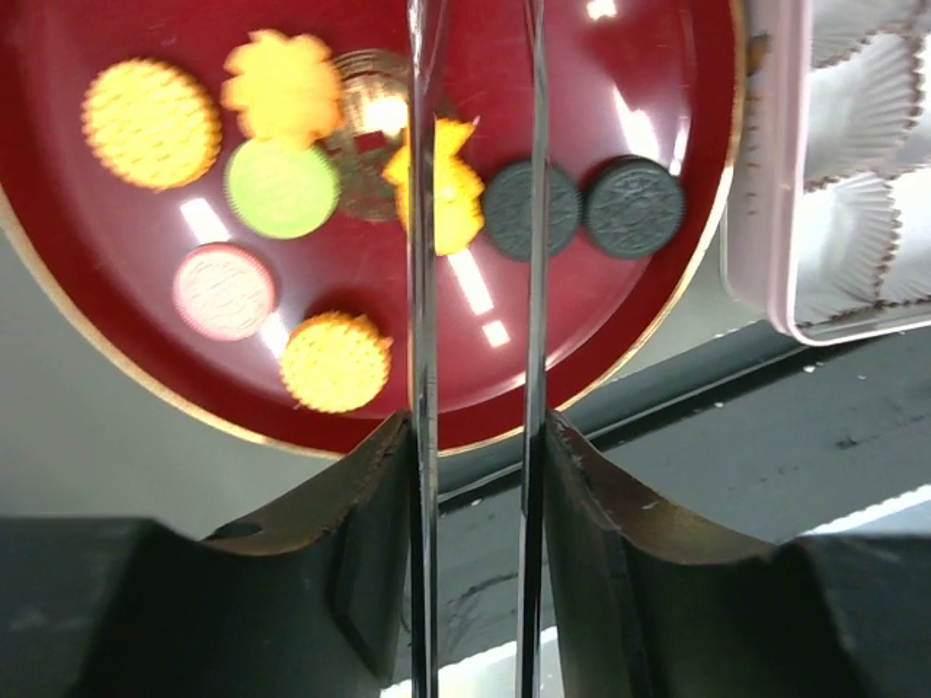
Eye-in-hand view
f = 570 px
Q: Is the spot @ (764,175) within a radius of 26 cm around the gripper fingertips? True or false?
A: True.
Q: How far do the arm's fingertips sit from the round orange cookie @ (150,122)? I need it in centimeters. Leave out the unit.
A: 18.7
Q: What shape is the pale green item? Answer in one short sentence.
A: The pale green item is round and flat, like a disc.
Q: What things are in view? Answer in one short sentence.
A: A dark red plate holding yellow-orange, green, pink, dark and brown cookie-like pieces, a pale tray with ridged compartments, and the gripper are in view.
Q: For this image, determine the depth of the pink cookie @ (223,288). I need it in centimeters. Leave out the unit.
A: 26.1
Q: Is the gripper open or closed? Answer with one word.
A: Open
